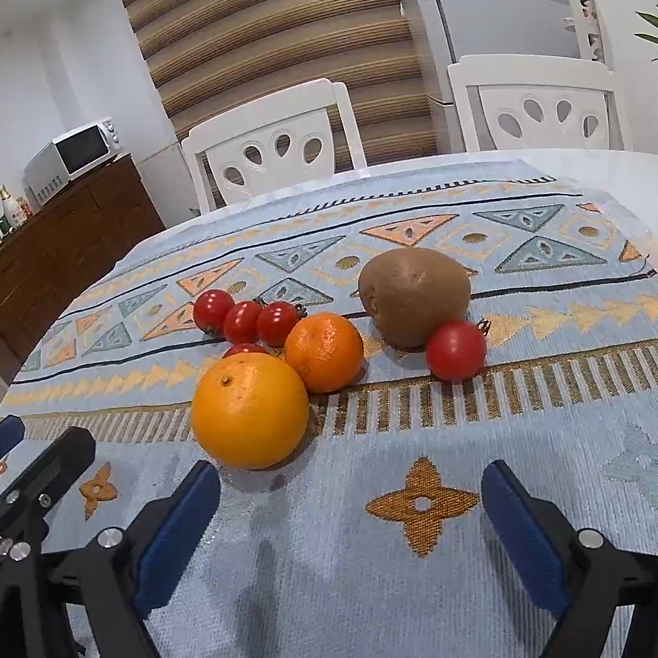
check: width of the brown kiwi near (411, 289) < 4.8in?
Options: Yes | No
-> Yes
Give me the depth of the tangerine near (324, 347).
Options: 13.6in | 6.8in
-> 6.8in
What depth would a depth sensor at the camera report for the red cherry tomato near (456, 347)?
Options: 2.6in | 6.3in | 4.0in | 9.8in
-> 6.3in
